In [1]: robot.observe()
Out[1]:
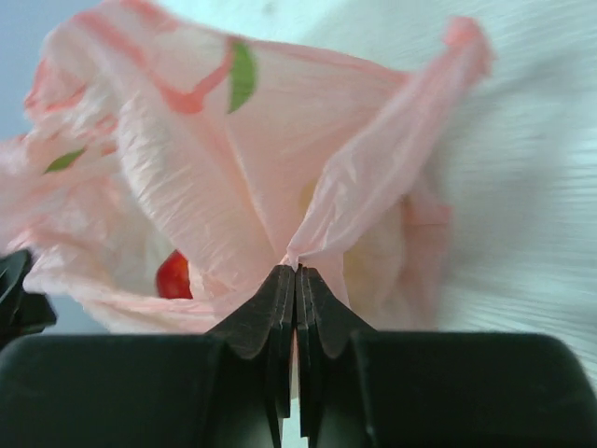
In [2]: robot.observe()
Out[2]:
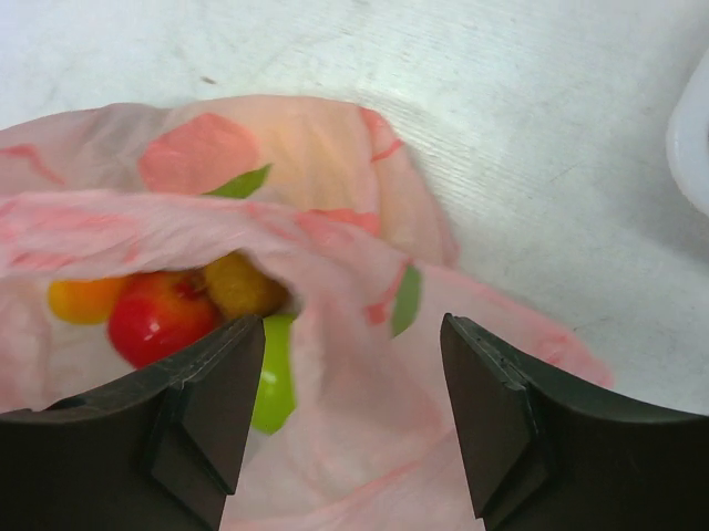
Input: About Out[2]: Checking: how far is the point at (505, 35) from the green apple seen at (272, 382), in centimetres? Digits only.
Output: 26.4
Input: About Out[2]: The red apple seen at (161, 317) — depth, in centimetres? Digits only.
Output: 29.4
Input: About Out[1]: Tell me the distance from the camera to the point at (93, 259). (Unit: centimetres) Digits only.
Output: 29.6
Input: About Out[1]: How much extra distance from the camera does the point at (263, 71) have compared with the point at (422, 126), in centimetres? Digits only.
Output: 2.6
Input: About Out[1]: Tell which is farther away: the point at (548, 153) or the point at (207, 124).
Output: point at (207, 124)
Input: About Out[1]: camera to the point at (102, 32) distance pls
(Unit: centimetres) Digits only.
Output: 18.0
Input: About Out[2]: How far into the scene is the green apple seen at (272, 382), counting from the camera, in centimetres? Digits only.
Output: 26.1
